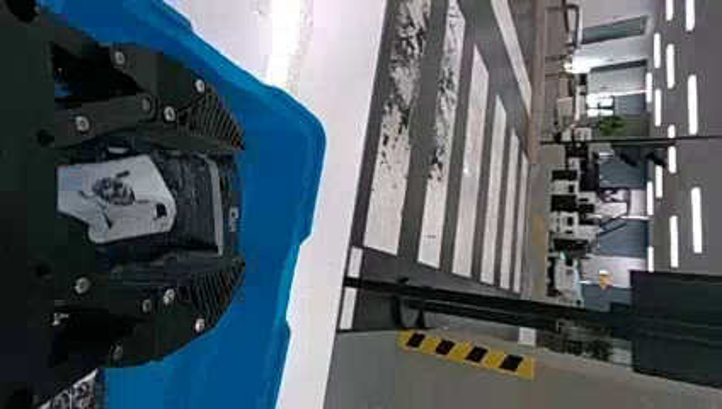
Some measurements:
Estimate how far from the lens the point at (429, 217) is. (in meters) Roughly is fine. Return JSON.
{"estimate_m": 2.7}

From this vantage point, how far off is the point at (326, 179)? (in meters) Roughly is fine. Return JSON.
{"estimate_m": 0.5}

Nearer to camera: the point at (624, 234), or the point at (661, 140)? Return JSON.
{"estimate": "point at (661, 140)"}

